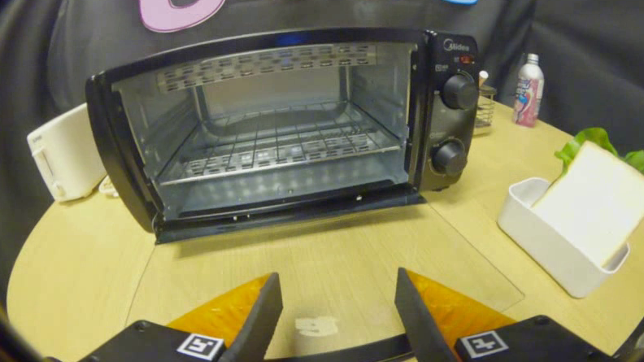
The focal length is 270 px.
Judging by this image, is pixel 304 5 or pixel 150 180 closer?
pixel 150 180

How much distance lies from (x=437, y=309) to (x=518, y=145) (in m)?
0.464

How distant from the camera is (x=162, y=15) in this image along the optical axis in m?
0.454

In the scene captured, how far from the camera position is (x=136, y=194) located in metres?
0.204

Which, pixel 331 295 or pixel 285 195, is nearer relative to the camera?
pixel 331 295

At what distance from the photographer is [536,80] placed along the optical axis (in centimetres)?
39.3

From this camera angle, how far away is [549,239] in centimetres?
15.9

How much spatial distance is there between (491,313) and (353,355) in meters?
0.094

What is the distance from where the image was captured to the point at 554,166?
315mm

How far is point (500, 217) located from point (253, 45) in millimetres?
285

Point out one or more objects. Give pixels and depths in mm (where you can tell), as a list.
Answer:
- sandwich [597,201]
- table [80,261]
- white tray [543,245]: 165 mm
- oven [284,127]
- open glass door [340,261]

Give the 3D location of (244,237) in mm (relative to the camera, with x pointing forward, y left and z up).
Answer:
(268, 83, -68)

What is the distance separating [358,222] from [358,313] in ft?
0.394

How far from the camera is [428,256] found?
0.705ft

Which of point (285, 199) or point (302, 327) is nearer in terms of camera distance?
point (302, 327)

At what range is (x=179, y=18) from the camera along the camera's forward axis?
1.554 feet

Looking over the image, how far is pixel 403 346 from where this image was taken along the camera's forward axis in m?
0.130

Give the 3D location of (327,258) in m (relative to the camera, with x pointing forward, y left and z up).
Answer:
(0.231, -0.004, -0.080)
